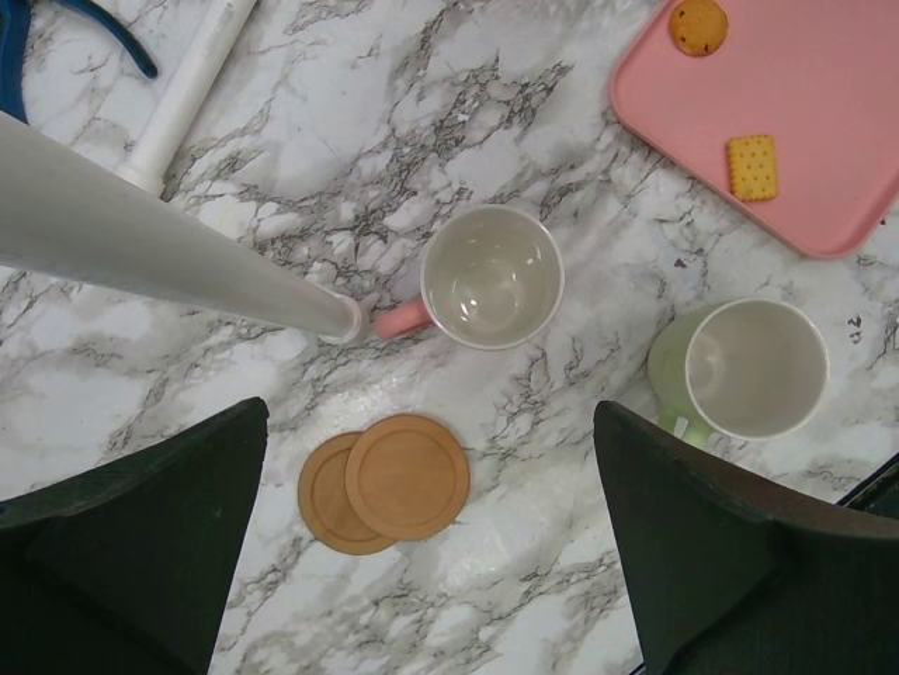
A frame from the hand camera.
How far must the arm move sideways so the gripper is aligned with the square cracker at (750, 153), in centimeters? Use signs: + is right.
22.5

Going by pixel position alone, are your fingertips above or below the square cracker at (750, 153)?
Below.

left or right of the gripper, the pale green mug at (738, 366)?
right

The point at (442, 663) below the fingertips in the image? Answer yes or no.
Yes.

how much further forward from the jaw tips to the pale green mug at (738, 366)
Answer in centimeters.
15.2

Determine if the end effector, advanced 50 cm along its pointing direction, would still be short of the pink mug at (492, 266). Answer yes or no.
No.

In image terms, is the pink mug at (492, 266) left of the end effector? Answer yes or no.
No.

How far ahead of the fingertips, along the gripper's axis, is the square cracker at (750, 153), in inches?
11.1

